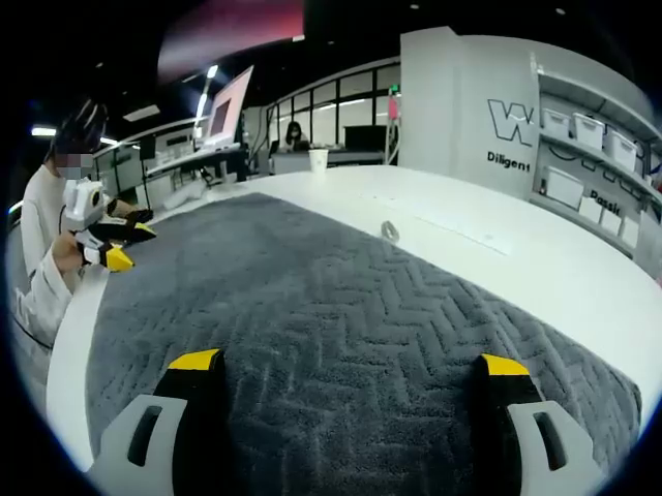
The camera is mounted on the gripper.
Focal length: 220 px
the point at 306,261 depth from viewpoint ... 20.5 cm
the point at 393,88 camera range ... 270.3 cm
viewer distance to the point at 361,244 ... 23.8 cm
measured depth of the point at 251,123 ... 515.1 cm
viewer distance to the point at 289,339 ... 12.5 cm
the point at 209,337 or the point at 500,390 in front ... the point at 500,390
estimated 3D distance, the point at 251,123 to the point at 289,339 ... 691.3 cm
